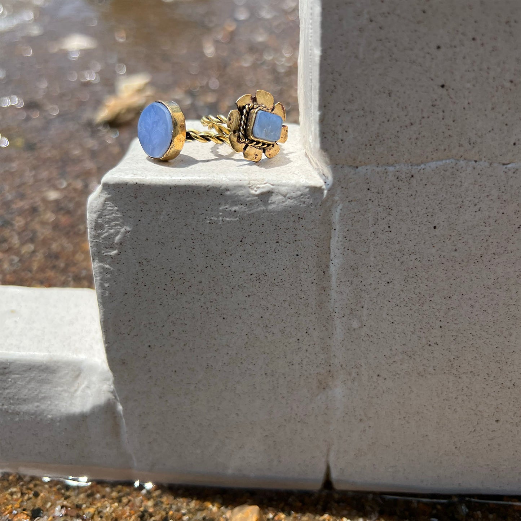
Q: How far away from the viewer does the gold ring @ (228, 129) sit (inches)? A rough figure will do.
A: approx. 9 inches
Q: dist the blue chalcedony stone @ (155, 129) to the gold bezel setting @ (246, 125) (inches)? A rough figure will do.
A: approx. 1 inch
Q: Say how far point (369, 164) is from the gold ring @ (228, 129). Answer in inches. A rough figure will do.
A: approx. 2 inches
